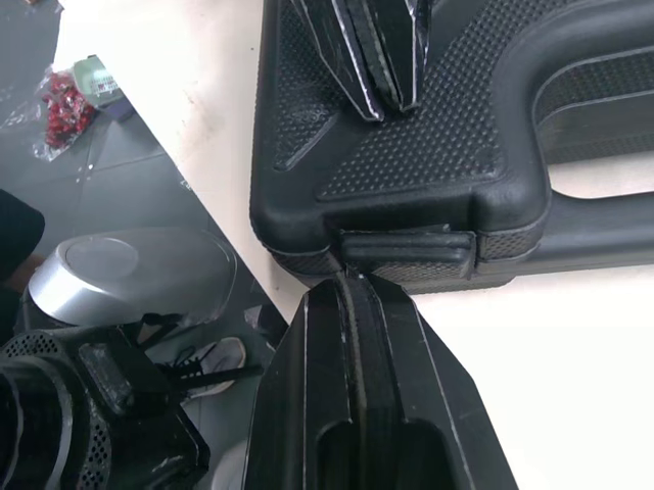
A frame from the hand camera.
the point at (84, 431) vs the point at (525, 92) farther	The point at (84, 431)
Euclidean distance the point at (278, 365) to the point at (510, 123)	69 millimeters
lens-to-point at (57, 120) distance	1088 millimeters
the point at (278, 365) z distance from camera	66 millimeters
